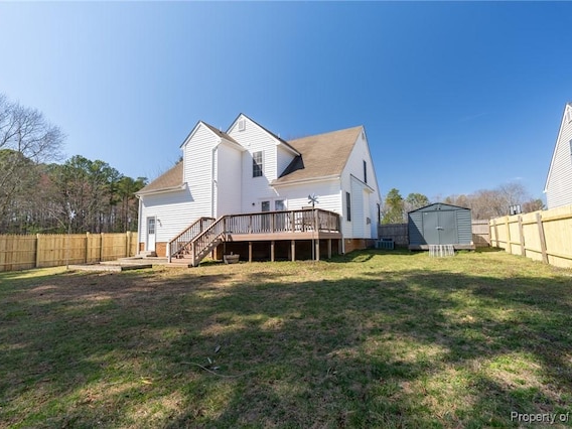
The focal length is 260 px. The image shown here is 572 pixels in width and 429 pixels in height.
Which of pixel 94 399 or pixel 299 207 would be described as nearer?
pixel 94 399

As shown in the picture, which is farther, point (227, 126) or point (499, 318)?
point (227, 126)

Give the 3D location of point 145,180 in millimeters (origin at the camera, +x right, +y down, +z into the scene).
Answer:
(-18710, -4537, 35792)

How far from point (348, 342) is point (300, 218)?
8467mm

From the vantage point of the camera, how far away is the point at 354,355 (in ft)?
9.66

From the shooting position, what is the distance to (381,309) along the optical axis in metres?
4.49

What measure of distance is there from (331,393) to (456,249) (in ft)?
49.4

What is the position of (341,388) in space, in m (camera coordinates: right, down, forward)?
(0.51, 1.58, 2.36)

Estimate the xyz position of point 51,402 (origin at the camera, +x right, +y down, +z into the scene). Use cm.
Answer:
(-211, 169, 246)

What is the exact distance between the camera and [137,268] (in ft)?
37.2

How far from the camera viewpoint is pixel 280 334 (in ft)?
12.1

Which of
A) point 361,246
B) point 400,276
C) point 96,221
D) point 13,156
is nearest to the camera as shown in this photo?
point 400,276

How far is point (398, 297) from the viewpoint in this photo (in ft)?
16.9

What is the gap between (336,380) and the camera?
8.17 ft

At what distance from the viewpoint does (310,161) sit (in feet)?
50.9

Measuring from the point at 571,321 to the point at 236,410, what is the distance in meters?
4.61

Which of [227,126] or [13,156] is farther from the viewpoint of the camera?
[13,156]

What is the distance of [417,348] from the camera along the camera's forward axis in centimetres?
302

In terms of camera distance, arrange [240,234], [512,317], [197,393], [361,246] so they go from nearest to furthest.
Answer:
[197,393], [512,317], [240,234], [361,246]

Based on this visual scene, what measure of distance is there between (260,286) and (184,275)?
3.67 metres

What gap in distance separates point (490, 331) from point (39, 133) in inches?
1217

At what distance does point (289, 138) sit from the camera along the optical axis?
30.2 meters

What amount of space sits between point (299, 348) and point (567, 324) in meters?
3.68
